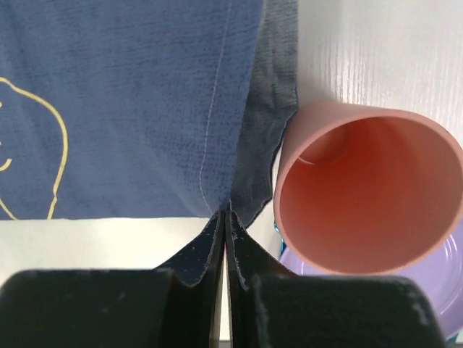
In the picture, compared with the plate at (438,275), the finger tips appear higher.
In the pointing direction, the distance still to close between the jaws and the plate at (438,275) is 0.028 m.
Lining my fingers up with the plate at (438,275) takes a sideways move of 0.219 m right.
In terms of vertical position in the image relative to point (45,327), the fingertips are further up.
